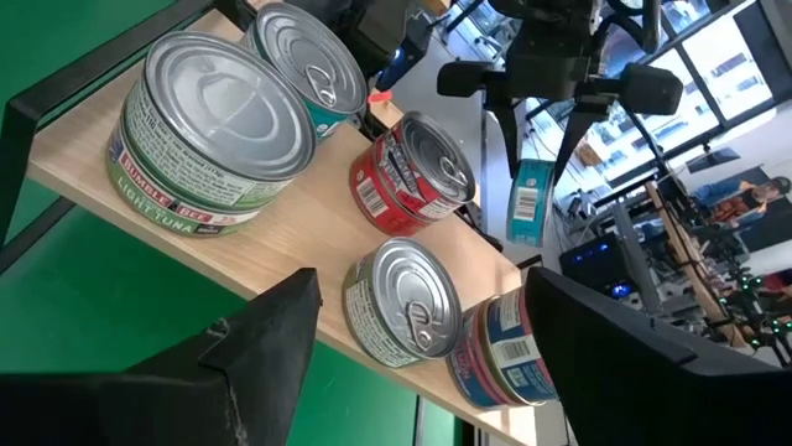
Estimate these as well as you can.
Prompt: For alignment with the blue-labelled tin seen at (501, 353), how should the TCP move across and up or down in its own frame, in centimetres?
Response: right by 6.3 centimetres, down by 12.7 centimetres

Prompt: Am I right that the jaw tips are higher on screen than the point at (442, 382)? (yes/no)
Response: yes

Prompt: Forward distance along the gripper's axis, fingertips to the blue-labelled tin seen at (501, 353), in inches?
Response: 5.2 inches

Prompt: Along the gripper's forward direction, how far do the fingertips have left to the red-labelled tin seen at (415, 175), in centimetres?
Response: 18.8 centimetres

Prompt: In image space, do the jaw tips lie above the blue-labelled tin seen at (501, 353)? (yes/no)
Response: yes

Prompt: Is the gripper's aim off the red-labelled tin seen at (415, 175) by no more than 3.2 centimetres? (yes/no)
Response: yes

